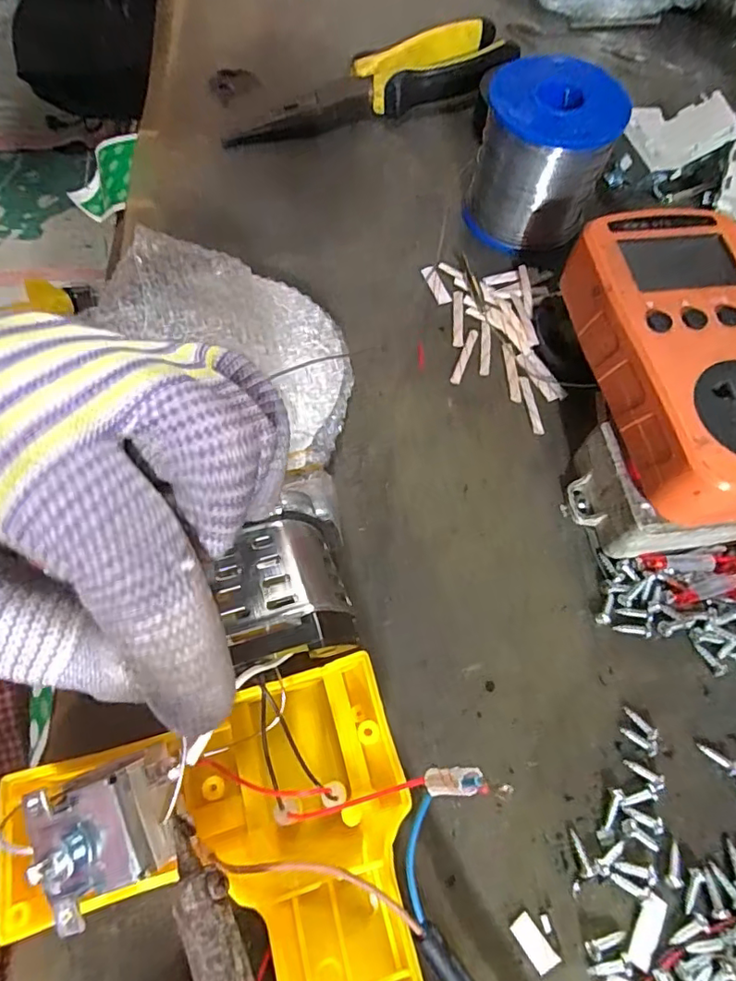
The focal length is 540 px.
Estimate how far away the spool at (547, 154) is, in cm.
28.1
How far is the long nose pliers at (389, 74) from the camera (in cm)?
33.5
